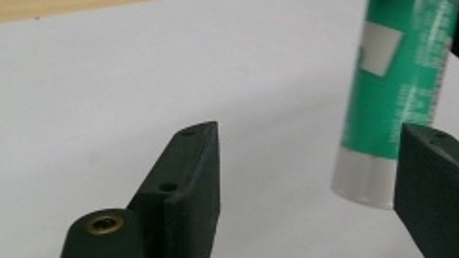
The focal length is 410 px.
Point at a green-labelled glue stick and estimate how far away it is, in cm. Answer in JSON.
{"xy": [412, 2], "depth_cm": 10.9}
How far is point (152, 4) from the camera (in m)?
0.367
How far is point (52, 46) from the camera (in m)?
0.295
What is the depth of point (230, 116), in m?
0.305
